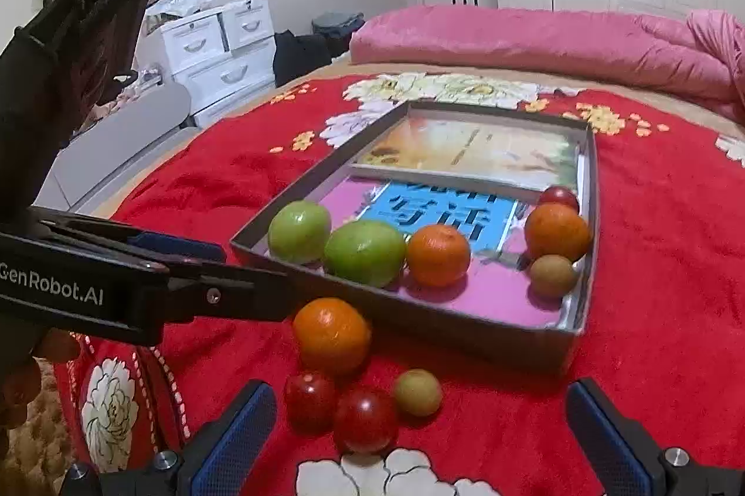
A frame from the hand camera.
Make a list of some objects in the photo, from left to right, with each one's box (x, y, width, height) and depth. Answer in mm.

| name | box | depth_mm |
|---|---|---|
| green fruit | [268, 201, 63, 64] | 219 |
| red tomato | [284, 372, 54, 63] | 158 |
| orange fruit | [293, 298, 79, 79] | 170 |
| green fruit | [324, 220, 82, 68] | 196 |
| red tomato | [334, 386, 64, 68] | 148 |
| green fruit | [393, 369, 50, 49] | 161 |
| orange fruit | [407, 225, 64, 63] | 201 |
| orange fruit | [525, 203, 68, 59] | 201 |
| small brown fruit | [529, 255, 50, 44] | 192 |
| red tomato | [539, 186, 41, 28] | 244 |

